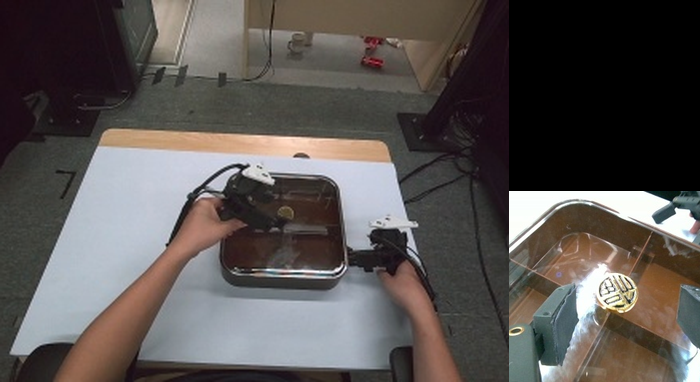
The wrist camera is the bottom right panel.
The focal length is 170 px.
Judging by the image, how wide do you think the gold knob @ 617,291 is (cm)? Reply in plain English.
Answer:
For the gold knob @ 617,291, the width is 3.1 centimeters.
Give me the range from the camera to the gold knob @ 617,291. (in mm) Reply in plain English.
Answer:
The camera is separated from the gold knob @ 617,291 by 131 millimeters.
